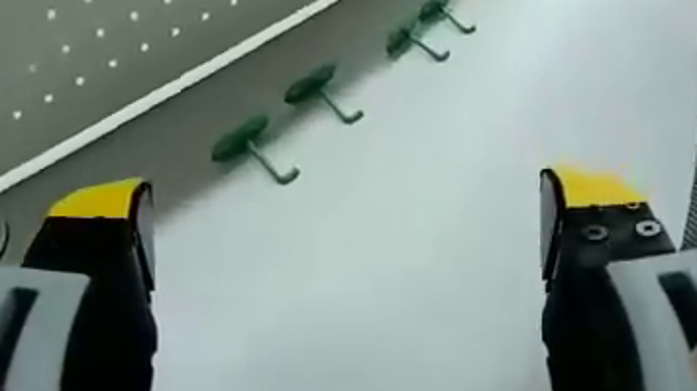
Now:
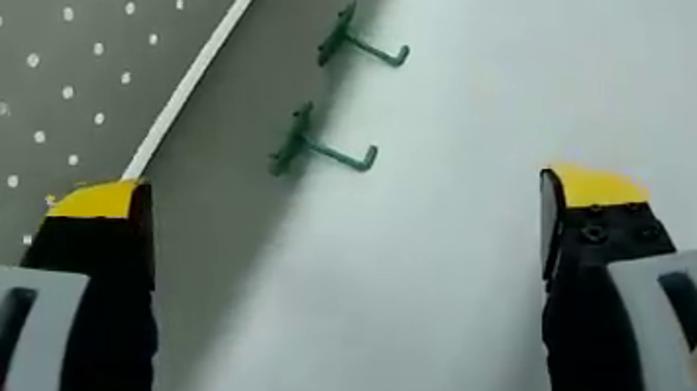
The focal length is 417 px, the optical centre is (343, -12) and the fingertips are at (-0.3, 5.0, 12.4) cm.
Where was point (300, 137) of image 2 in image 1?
[245, 142]
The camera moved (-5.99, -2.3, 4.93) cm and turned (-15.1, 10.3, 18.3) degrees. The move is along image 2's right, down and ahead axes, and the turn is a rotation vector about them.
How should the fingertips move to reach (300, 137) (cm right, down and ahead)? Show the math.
In image 1: (245, 142)
Lens distortion: small
With the camera's turn undone = (245, 142) rotated by (15.1, -10.3, -18.3) degrees = (209, 65)
Shift in x = 209 − 300 = -91 px
Pixels from centre = 209 − 343 = -134 px
Depth = (focal length × move right − pixels from centre × move ahead) ÷ shift = (417 × (-5.99) − (-134) × 4.93) ÷ (-91) = (-2497.83 − (-660.62)) ÷ (-91) = -1837.21 ÷ (-91) = 20.2 cm
Right of the camera ≈ -2.2 cm
Down from the camera ≈ 7.6 cm
Offset = (right, down, depth) − fingertips = (-2.2, 7.6, 20.2) − (-0.3, 5.0, 12.4) = (-1.9, 2.6, 7.8) cm
Between the fingers? no
